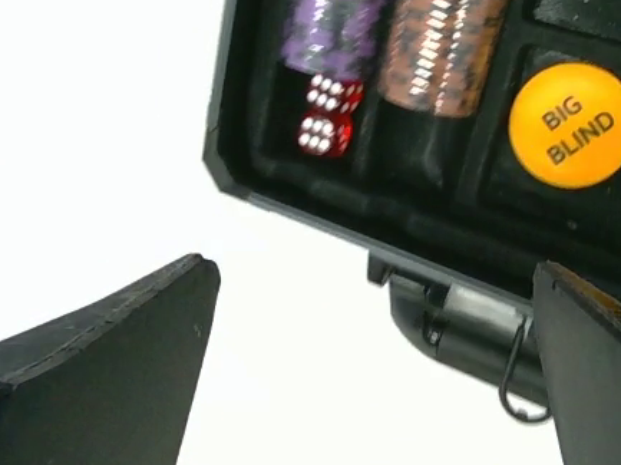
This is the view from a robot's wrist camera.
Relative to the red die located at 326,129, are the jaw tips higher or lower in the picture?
The jaw tips are lower in the picture.

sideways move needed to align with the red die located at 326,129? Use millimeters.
From here, 24 mm to the left.

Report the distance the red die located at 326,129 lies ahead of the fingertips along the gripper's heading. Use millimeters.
Approximately 109 mm.

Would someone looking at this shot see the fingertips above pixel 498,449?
Yes.

